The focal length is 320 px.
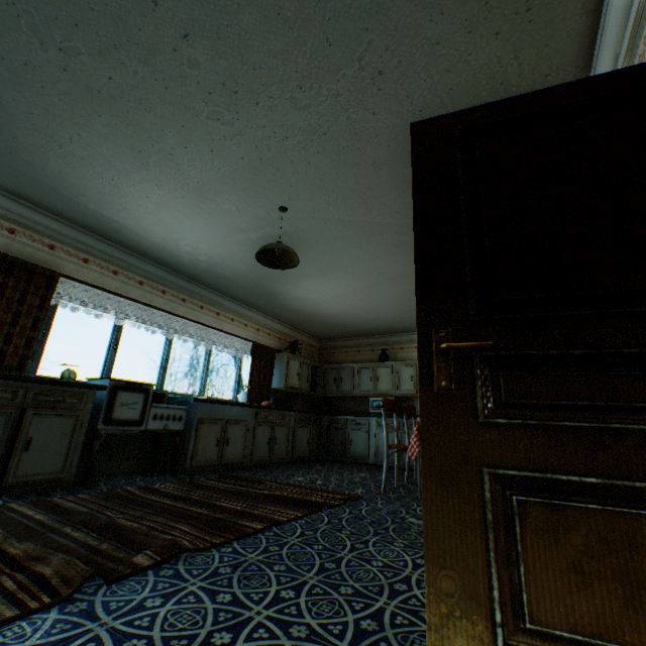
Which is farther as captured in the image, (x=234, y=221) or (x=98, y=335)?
(x=98, y=335)

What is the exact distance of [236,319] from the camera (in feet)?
22.8

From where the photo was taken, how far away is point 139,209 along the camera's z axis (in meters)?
3.95

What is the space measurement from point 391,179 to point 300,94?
1.20 m

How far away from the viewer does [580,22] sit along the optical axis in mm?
1936

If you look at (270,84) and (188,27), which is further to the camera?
(270,84)

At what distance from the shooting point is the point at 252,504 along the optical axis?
3.23 metres

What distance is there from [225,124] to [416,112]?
1.58 meters

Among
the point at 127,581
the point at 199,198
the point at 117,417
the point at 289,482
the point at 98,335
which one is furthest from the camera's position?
the point at 98,335

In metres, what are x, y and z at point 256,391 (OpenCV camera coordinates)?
(-1.45, 1.49, 7.09)

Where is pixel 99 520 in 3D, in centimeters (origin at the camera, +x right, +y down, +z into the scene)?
(-166, 146, 239)

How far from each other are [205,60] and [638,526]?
323 centimetres

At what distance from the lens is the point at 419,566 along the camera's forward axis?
80.5 inches

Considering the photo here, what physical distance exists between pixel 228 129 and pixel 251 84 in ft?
1.62

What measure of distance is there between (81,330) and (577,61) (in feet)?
251

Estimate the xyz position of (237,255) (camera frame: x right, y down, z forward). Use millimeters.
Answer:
(-1303, -1025, 4934)

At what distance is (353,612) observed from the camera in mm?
1504

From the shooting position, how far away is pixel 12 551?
180 centimetres

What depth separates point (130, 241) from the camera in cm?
471

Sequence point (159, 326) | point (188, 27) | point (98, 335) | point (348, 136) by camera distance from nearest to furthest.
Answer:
point (188, 27) < point (348, 136) < point (159, 326) < point (98, 335)

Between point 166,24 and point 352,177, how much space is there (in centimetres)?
181

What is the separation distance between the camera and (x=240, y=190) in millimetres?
3518
